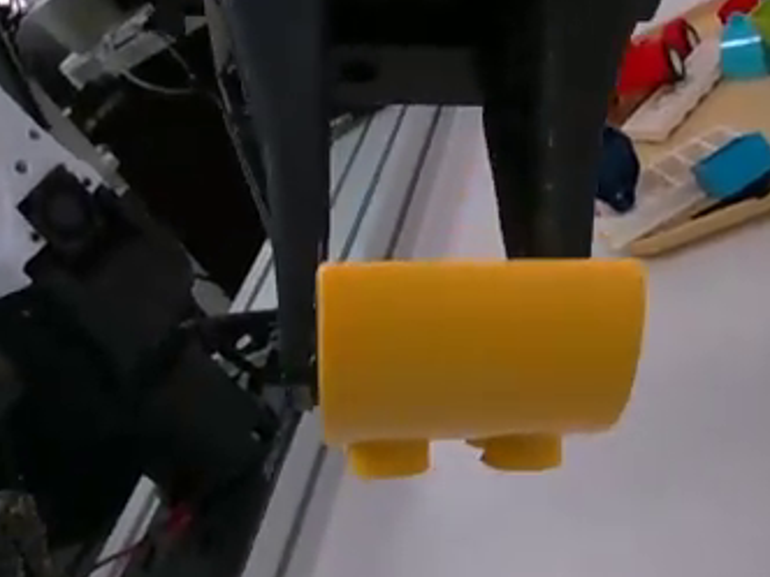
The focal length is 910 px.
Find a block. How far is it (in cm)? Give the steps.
Location: (478, 348)
Endpoints: (318, 370), (636, 366)
Apparent size = √((636 − 318)² + (370 − 366)²) = 318 px
Physical size ≈ 3.1 cm
Depth = focal length × physical size / apparent size = 910 × 3.1 / 318 = 8.9 cm
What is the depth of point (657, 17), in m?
0.737
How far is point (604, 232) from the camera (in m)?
0.501
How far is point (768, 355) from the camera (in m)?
0.396
